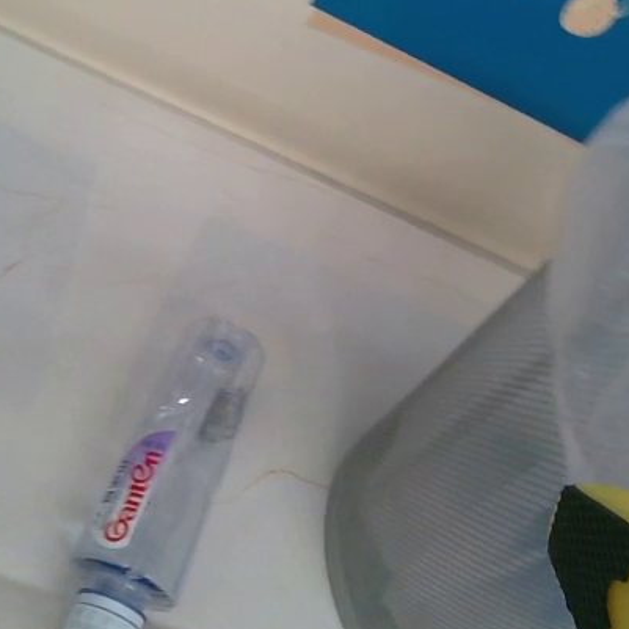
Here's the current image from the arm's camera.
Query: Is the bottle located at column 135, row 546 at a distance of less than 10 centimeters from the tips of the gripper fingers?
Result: No.
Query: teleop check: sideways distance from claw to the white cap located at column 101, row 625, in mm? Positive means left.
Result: +58
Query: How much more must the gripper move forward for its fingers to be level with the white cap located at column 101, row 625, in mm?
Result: 103
